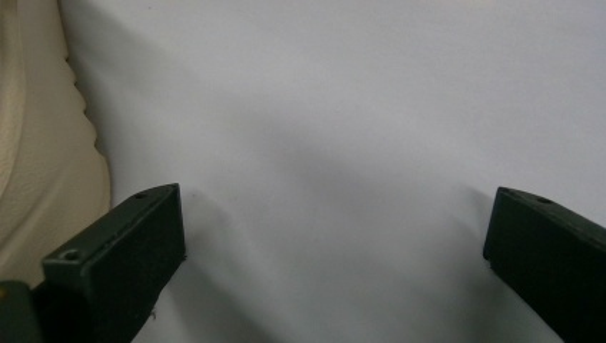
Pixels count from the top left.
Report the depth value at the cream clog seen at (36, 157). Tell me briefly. Measured from the camera, the cream clog seen at (36, 157) is 3.7 inches away.
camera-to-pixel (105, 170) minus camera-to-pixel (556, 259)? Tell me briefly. Pixel (105, 170) is farther from the camera than pixel (556, 259) by 2.6 inches.
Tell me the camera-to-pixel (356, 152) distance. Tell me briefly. Pixel (356, 152) has a depth from the camera of 5.3 inches.
